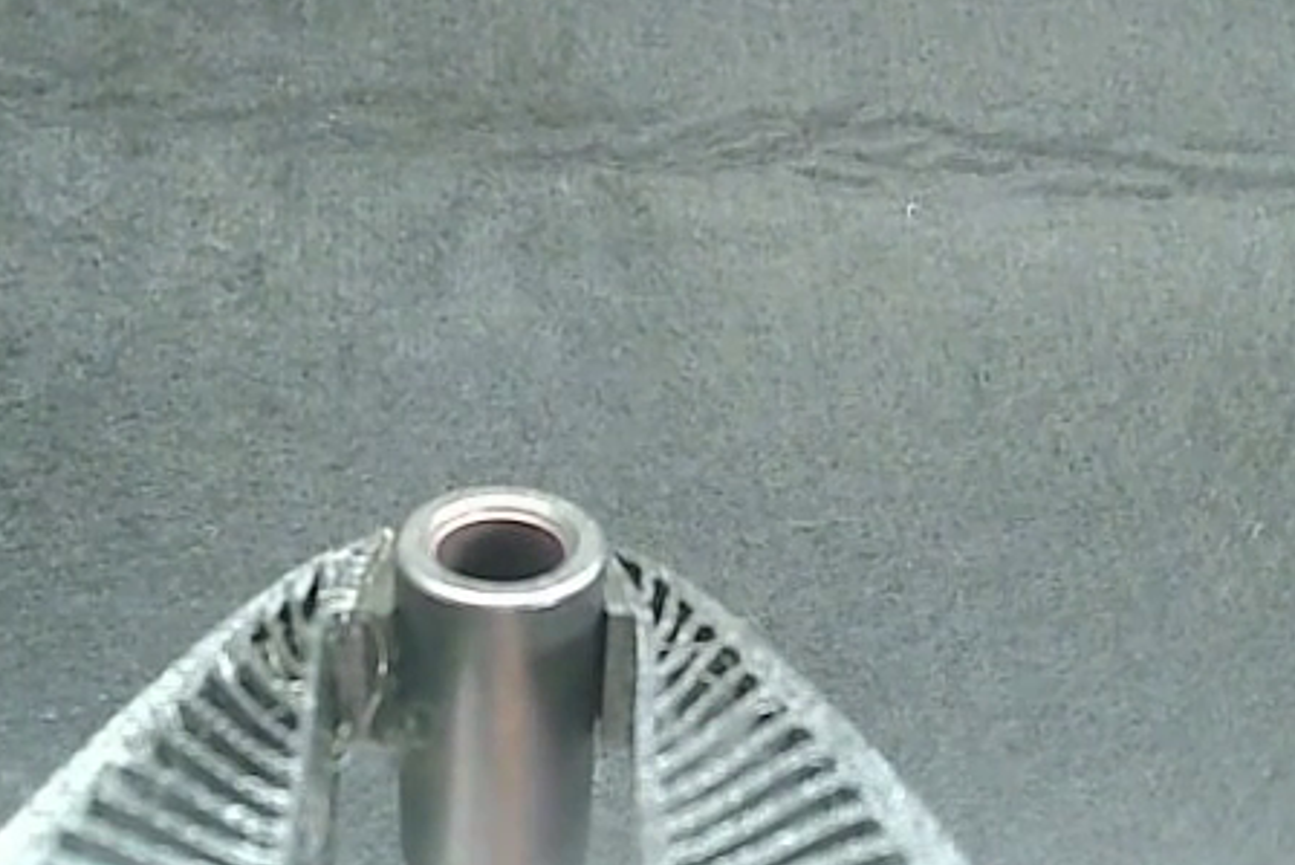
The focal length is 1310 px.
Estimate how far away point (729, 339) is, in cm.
25.6
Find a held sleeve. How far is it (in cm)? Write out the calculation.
Location: (495, 759)
Edges: (387, 688), (599, 711)
Size in pixels = √((599 − 387)² + (711 − 688)²) = 213 px
Real size ≈ 2.0 cm
Depth = focal length × real size / size in pixels = 1310 × 2.0 / 213 = 12.3 cm
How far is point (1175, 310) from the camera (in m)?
0.290
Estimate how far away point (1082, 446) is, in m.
0.272
